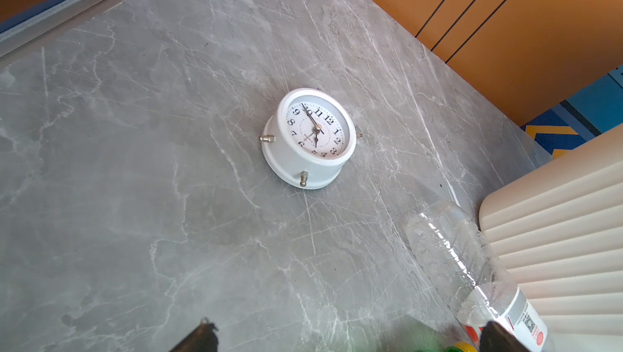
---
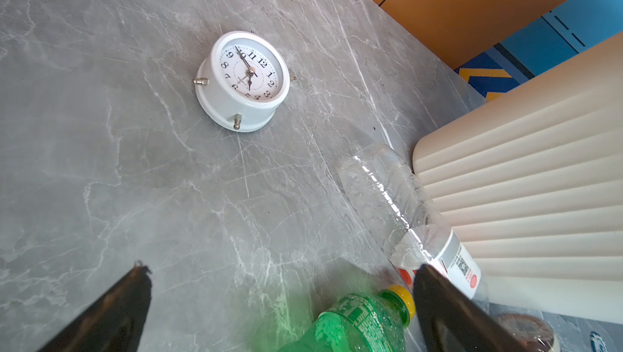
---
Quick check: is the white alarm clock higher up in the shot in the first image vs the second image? No
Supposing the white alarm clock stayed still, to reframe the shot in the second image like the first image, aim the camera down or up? Up
